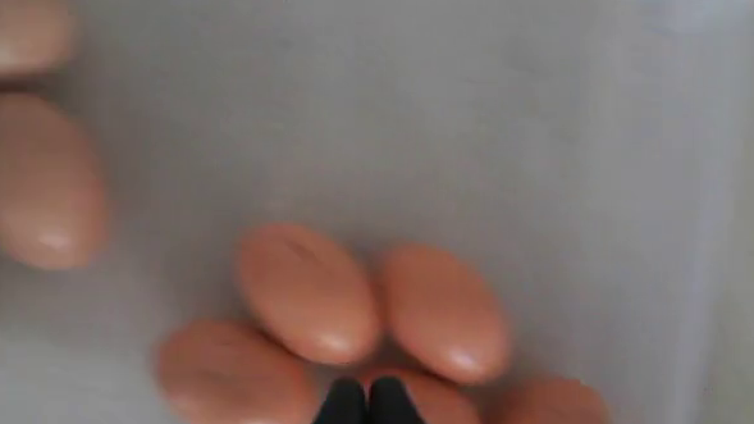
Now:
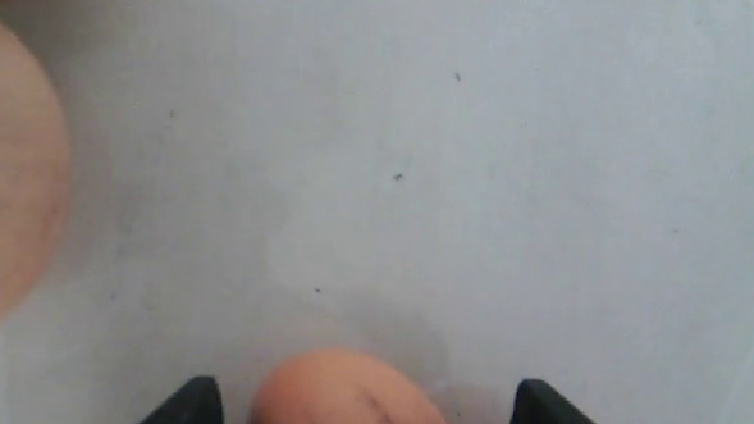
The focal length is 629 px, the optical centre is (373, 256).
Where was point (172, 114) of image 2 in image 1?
[170, 137]
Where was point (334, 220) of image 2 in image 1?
[278, 174]
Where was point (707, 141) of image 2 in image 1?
[504, 65]
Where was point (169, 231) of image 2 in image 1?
[187, 203]
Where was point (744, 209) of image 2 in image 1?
[540, 102]
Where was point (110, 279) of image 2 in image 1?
[163, 237]
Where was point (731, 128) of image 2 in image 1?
[519, 52]
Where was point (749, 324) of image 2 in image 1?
[560, 174]
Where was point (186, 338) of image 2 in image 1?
[212, 260]
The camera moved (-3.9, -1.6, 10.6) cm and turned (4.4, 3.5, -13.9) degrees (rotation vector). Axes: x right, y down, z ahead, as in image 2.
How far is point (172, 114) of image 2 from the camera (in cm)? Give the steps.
Match in image 1: (170, 137)
Lens distortion: small
Corrected for the turn = (170, 137) rotated by (-4.4, -3.5, 13.9) degrees = (160, 134)
Disparity in y = 134 - 114 = 20 px
Pixels from centre = 134 - 256 = -122 px
Depth = (focal length · move down - pixels from centre · move ahead) / disparity = (629 · (-1.6) - (-122) · 10.6) / 20 = (-1006.4 - (-1293.2)) / 20 = 286.8 / 20 = 14.3 cm
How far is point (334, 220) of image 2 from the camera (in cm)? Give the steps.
Match in image 1: (278, 174)
Lens distortion: small
Corrected for the turn = (278, 174) rotated by (-4.4, -3.5, 13.9) degrees = (256, 197)
Disparity in x = 256 - 334 = -78 px
Pixels from centre = 256 - 373 = -117 px
Depth = (focal length · move right - pixels from centre · move ahead) / disparity = (629 · (-3.9) - (-117) · 10.6) / (-78) = (-2453.1 - (-1240.2)) / (-78) = -1212.9 / (-78) = 15.6 cm
